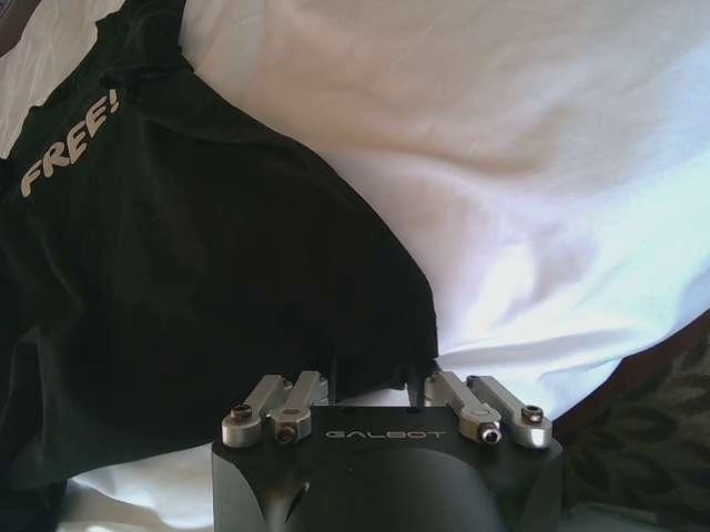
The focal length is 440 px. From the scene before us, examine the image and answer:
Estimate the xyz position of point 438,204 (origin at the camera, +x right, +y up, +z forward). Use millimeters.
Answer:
(41, 30, 201)

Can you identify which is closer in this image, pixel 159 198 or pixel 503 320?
pixel 503 320

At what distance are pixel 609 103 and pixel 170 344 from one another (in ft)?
0.82

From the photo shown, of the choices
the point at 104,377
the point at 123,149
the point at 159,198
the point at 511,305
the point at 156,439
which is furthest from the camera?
the point at 123,149

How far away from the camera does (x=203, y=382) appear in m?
0.23

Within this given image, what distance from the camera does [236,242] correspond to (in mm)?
249

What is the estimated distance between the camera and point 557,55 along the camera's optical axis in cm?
18.7

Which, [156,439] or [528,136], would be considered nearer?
[528,136]

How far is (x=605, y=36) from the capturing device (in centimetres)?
17.8

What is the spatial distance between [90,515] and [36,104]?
71.9 cm

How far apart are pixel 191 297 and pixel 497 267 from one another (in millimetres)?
171

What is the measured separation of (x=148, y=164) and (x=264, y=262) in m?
0.18

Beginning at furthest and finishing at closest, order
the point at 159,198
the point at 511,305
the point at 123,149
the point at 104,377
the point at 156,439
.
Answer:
the point at 123,149
the point at 159,198
the point at 104,377
the point at 156,439
the point at 511,305

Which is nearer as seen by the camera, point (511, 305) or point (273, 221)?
point (511, 305)

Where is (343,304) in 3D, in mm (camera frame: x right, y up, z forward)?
(-3, -17, 207)

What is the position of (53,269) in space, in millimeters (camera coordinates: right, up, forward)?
(-270, 0, 392)

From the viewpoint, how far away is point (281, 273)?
23.0cm

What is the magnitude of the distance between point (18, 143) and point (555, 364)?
2.538ft

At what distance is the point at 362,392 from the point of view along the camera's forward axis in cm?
19.6

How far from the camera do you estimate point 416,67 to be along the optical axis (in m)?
0.23

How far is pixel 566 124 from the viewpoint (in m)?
0.18

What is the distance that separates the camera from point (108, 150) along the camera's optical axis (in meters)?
0.44
